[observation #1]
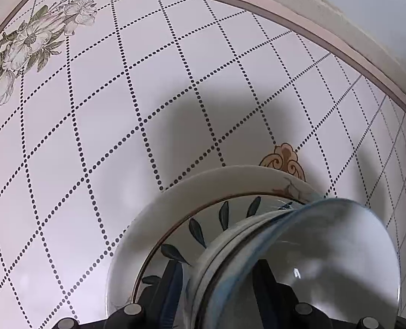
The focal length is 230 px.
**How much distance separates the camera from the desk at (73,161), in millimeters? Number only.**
176

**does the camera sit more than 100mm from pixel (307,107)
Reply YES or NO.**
YES

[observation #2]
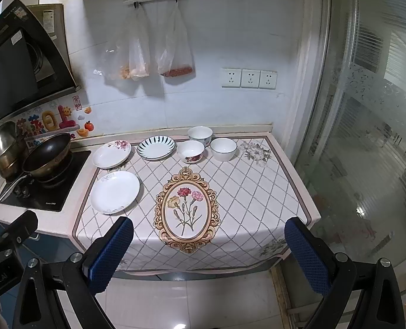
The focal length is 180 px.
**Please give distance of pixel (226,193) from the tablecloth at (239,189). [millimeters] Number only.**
54

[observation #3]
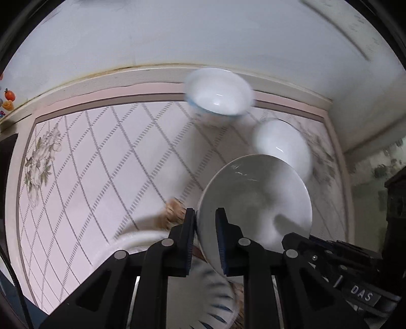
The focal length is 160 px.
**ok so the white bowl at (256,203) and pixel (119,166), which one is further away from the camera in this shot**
pixel (119,166)

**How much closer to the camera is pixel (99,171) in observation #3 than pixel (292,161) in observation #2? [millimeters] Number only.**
676

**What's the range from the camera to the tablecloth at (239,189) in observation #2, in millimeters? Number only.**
659

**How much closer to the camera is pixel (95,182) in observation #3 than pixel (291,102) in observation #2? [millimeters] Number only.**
550

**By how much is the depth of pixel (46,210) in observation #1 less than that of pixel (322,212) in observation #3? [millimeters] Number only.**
116

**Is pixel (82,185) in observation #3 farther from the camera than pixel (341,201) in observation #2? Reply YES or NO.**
NO

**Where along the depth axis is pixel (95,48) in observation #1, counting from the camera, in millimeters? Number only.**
204

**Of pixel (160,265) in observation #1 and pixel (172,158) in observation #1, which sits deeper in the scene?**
pixel (172,158) in observation #1

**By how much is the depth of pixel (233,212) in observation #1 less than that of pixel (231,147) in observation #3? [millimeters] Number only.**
133

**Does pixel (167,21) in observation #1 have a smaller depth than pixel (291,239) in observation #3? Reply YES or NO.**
NO

